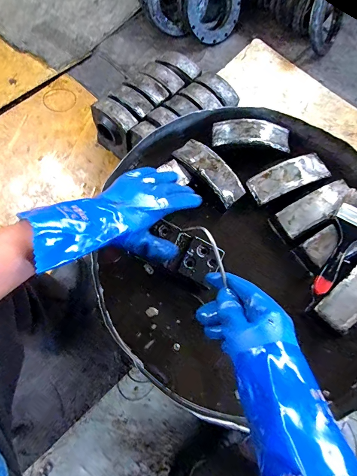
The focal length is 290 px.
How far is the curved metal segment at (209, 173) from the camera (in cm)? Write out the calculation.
Edge pixels: (184, 145), (239, 198)
Actual size ≈ 15.5 cm
Size in pixels = √((239 − 184)² + (198 − 145)²) = 76 px
Depth = focal length × actual size / size in pixels = 290 × 15.5 / 76 = 59.1 cm
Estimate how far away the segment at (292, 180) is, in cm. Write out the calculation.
Edge pixels: (250, 192), (322, 162)
Actual size ≈ 15.5 cm
Size in pixels = √((322 − 250)² + (192 − 162)²) = 78 px
Depth = focal length × actual size / size in pixels = 290 × 15.5 / 78 = 57.6 cm
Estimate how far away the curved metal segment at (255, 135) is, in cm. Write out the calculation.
Edge pixels: (212, 131), (288, 137)
Actual size ≈ 15.9 cm
Size in pixels = √((288 − 212)² + (137 − 131)²) = 76 px
Depth = focal length × actual size / size in pixels = 290 × 15.9 / 76 = 60.7 cm
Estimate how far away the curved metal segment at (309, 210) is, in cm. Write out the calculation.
Edge pixels: (283, 230), (353, 189)
Actual size ≈ 15.7 cm
Size in pixels = √((353 − 283)² + (230 − 189)²) = 81 px
Depth = focal length × actual size / size in pixels = 290 × 15.7 / 81 = 56.2 cm
